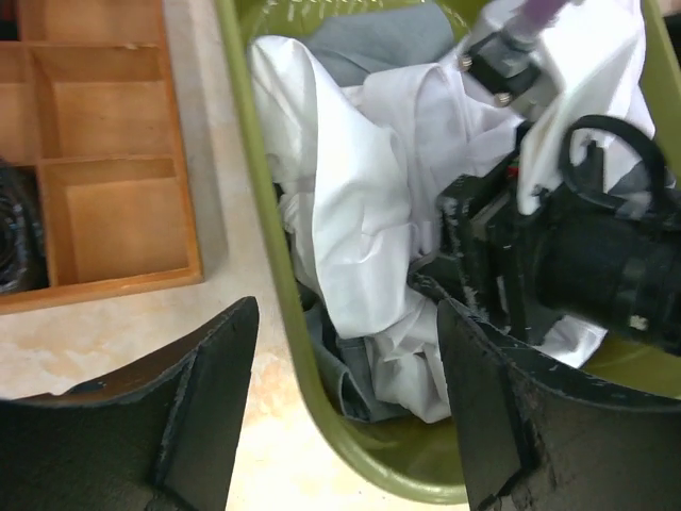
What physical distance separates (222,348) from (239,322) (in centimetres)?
1.8

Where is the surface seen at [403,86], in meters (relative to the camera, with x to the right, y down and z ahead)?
(0.035, -0.103, 0.251)

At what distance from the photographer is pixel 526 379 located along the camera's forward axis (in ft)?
0.253

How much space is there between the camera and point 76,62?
0.984 ft

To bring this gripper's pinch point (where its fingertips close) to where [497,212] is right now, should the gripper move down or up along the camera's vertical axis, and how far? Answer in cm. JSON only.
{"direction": "up", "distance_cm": 3.6}

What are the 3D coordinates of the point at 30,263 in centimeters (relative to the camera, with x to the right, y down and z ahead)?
(-18.7, 0.4, 24.3)

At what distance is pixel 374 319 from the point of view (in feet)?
0.762

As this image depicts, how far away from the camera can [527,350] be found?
0.095m

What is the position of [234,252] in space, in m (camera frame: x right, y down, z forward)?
(-0.090, -0.003, 0.338)

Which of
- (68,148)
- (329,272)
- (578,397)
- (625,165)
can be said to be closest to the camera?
(578,397)

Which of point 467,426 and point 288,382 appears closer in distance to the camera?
point 467,426

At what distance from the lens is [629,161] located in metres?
0.248

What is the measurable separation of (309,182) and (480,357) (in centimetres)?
15.4

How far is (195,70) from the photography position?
1.163 ft

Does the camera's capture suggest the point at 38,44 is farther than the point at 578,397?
Yes

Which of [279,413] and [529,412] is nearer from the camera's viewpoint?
[529,412]

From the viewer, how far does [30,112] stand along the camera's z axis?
28.0 cm

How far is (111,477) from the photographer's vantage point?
6.2cm

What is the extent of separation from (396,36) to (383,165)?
0.360ft

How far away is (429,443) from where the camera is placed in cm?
22.7

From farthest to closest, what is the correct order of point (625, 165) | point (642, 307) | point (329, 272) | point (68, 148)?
point (68, 148), point (625, 165), point (329, 272), point (642, 307)

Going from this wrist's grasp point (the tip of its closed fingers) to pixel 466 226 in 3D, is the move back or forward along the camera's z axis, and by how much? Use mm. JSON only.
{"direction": "forward", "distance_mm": 23}

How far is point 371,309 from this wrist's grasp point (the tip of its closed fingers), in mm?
82

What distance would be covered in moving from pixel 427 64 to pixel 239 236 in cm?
19.2

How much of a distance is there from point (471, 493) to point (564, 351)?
0.134 meters

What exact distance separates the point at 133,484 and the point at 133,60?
32.9 centimetres

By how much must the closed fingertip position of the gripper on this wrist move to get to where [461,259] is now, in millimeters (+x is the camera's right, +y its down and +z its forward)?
(51, -18, 37)
